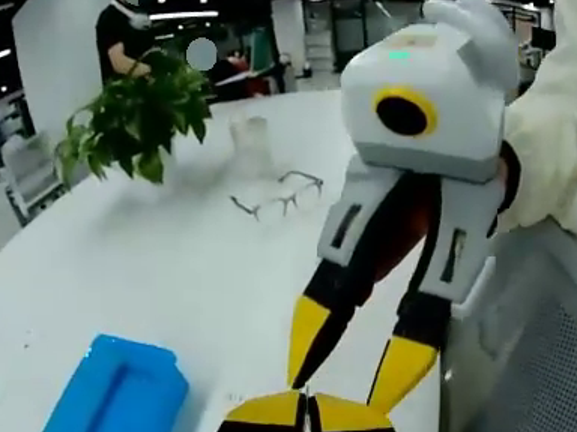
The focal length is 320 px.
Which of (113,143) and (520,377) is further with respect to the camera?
(113,143)

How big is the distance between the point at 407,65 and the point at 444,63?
0.55 inches

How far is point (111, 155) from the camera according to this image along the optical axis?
57.4cm

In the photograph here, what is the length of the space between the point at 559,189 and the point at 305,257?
0.337 meters

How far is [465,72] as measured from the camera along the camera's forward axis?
0.098 meters

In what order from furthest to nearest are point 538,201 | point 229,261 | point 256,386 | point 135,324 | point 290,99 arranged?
point 290,99 > point 229,261 > point 135,324 > point 256,386 > point 538,201

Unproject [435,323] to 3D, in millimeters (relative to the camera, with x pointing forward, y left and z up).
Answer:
(120, -63, -46)

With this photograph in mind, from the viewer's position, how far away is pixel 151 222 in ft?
2.033

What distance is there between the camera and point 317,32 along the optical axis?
208.24 inches

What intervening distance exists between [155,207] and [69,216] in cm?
33.4

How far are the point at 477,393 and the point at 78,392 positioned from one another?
41.0 centimetres

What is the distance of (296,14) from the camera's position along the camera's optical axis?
203.25 inches

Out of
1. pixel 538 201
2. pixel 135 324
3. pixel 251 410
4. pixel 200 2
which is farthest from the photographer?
pixel 200 2

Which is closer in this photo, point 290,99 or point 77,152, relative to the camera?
point 77,152

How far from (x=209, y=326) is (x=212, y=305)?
35mm

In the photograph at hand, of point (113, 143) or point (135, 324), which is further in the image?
point (113, 143)

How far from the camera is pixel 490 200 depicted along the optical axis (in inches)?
5.01

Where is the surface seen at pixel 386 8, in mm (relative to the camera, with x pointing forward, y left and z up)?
(4924, -1774, 4035)

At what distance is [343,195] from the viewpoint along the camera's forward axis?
6.89 inches

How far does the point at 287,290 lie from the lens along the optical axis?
398 millimetres

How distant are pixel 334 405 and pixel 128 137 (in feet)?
2.035

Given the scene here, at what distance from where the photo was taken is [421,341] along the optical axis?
12.0 centimetres

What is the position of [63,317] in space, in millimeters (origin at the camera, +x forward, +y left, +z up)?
(410, 376, -157)
